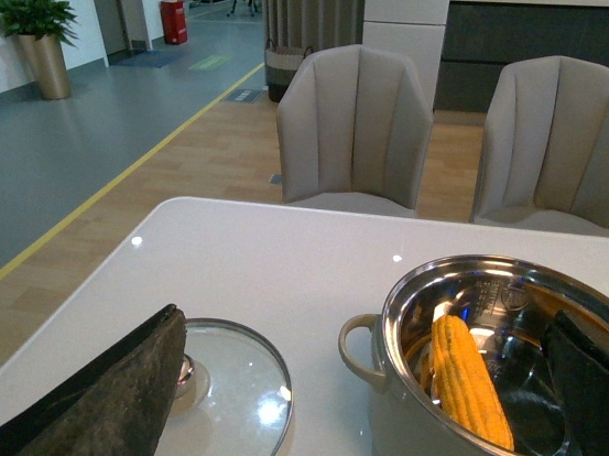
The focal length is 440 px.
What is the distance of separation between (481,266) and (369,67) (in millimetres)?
1092

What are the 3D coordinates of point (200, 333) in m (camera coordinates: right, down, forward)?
(-0.131, 0.134, 0.564)

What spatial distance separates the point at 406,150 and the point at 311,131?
31.4cm

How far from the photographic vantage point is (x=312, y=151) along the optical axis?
1.46 metres

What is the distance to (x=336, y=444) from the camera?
44.1cm

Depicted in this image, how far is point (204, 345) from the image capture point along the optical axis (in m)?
0.55

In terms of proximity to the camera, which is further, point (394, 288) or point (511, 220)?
point (511, 220)

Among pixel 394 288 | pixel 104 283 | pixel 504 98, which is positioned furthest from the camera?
pixel 504 98

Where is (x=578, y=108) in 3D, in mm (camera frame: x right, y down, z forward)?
(844, -368, 1308)

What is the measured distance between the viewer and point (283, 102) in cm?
135.8

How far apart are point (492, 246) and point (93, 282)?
64.6cm

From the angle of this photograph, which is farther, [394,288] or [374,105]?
[374,105]

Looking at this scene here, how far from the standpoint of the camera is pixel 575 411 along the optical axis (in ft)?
0.28

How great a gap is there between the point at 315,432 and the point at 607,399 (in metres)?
0.42

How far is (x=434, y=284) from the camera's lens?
450mm

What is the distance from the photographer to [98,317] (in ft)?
1.98

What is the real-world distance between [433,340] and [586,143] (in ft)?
4.01

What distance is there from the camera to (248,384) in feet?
1.63

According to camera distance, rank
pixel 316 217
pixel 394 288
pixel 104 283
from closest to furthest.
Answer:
pixel 394 288 < pixel 104 283 < pixel 316 217

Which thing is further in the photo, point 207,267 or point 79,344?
point 207,267

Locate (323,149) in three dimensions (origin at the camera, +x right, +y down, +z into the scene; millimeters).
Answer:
(64, -265, 1481)

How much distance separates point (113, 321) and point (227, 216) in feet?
0.96

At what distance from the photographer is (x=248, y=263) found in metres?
0.71
